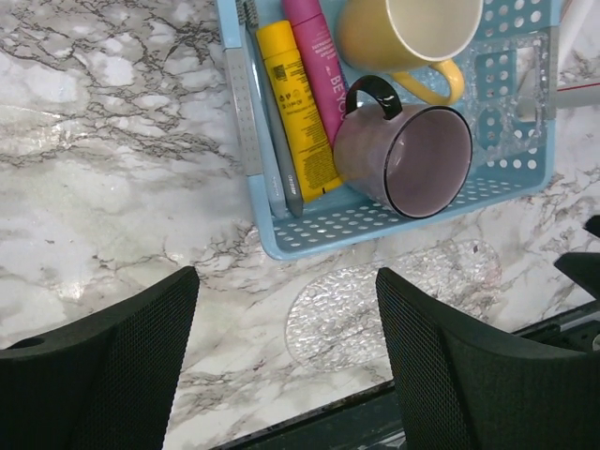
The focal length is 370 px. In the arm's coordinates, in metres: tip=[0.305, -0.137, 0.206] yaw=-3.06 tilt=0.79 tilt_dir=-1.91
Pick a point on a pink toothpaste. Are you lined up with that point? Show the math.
Pink toothpaste: at (305, 14)
Spot straight below the gripper: (211, 217)
Error right in the picture ≈ 0.071 m
Error up in the picture ≈ 0.162 m
Picture right, in the arm's axes = (cos(yaw), sin(yaw)) = (cos(-3.06), sin(-3.06)) = (-0.997, -0.082)
Picture up, in the arm's axes = (-sin(yaw), cos(yaw)) = (0.082, -0.997)
Move = error right × picture right + error up × picture up = 0.071 × (-0.997, -0.082) + 0.162 × (0.082, -0.997) = (-0.058, -0.167) m
Goal = tip + move = (0.305, -0.137) + (-0.058, -0.167) = (0.247, -0.304) m
Length of the move = √((-0.058)² + (-0.167)²) = 0.177 m
Lined up (within 0.02 m)? 0.177 ≥ 0.02, so no
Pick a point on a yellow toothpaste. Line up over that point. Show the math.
Yellow toothpaste: at (305, 131)
Spot straight below the gripper: (211, 217)
Error right in the picture ≈ 0.077 m
Error up in the picture ≈ 0.074 m
Picture right, in the arm's axes = (cos(yaw), sin(yaw)) = (cos(-3.06), sin(-3.06)) = (-0.997, -0.082)
Picture up, in the arm's axes = (-sin(yaw), cos(yaw)) = (0.082, -0.997)
Move = error right × picture right + error up × picture up = 0.077 × (-0.997, -0.082) + 0.074 × (0.082, -0.997) = (-0.071, -0.080) m
Goal = tip + move = (0.305, -0.137) + (-0.071, -0.080) = (0.234, -0.217) m
Length of the move = √((-0.071)² + (-0.080)²) = 0.107 m
Lined up before the move (within 0.02 m)? 0.107 ≥ 0.02, so no
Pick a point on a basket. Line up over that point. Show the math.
Basket: at (513, 150)
Spot straight below the gripper: (211, 217)
Error right in the picture ≈ 0.255 m
Error up in the picture ≈ 0.059 m
Picture right, in the arm's axes = (cos(yaw), sin(yaw)) = (cos(-3.06), sin(-3.06)) = (-0.997, -0.082)
Picture up, in the arm's axes = (-sin(yaw), cos(yaw)) = (0.082, -0.997)
Move = error right × picture right + error up × picture up = 0.255 × (-0.997, -0.082) + 0.059 × (0.082, -0.997) = (-0.249, -0.080) m
Goal = tip + move = (0.305, -0.137) + (-0.249, -0.080) = (0.056, -0.217) m
Length of the move = √((-0.249)² + (-0.080)²) = 0.262 m
Lined up before the move (within 0.02 m)? 0.262 ≥ 0.02, so no
